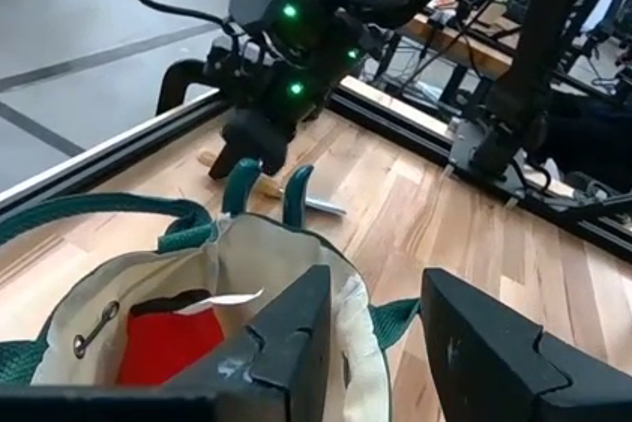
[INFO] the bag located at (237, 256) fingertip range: 7 in
